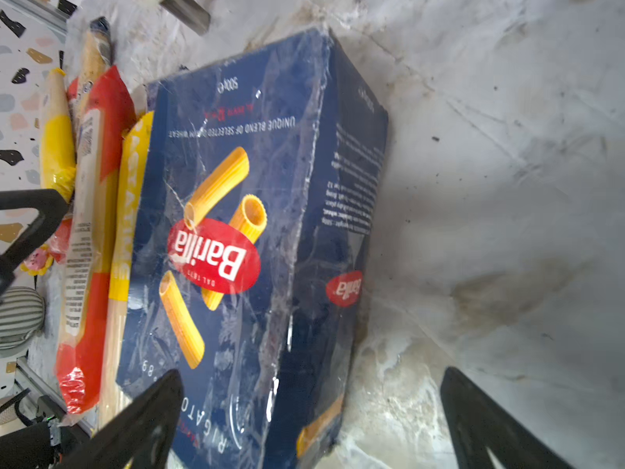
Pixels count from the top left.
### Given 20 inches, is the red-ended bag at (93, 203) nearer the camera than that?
Yes.

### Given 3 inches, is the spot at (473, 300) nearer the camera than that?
No.

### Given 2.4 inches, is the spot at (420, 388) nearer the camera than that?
No.

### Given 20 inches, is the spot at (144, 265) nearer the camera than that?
Yes.

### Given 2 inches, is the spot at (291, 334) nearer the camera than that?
No.

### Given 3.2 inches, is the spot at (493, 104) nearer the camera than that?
No.

